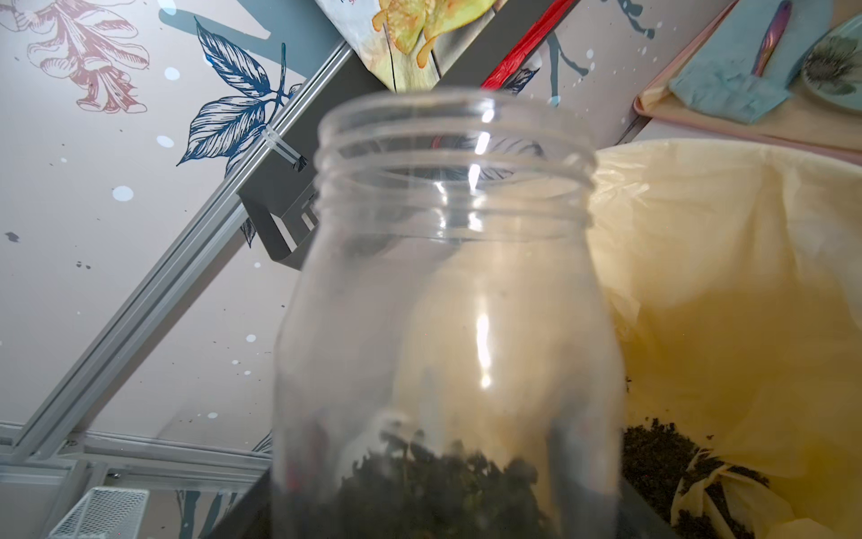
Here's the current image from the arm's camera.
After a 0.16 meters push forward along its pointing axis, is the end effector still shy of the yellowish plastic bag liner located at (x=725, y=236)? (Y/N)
N.

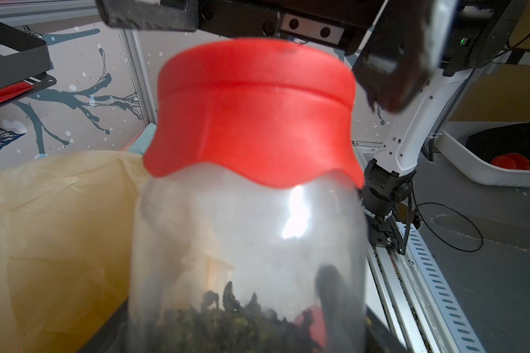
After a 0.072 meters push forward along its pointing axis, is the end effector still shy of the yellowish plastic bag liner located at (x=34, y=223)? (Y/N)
Y.

